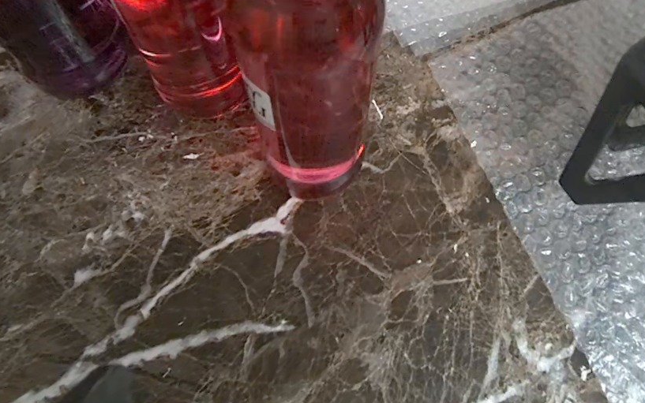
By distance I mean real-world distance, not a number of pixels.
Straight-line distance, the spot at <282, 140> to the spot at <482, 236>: 121mm.
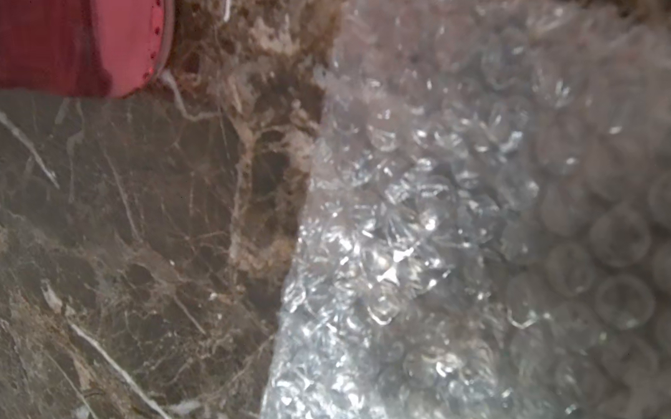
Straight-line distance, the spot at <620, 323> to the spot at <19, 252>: 250mm.
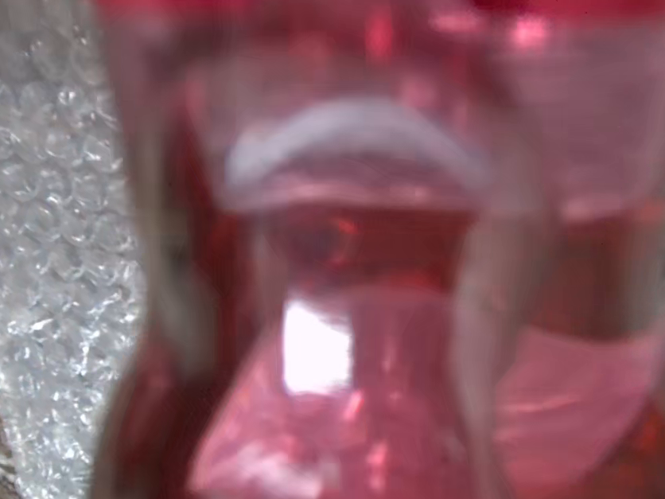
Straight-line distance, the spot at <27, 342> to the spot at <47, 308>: 16mm.
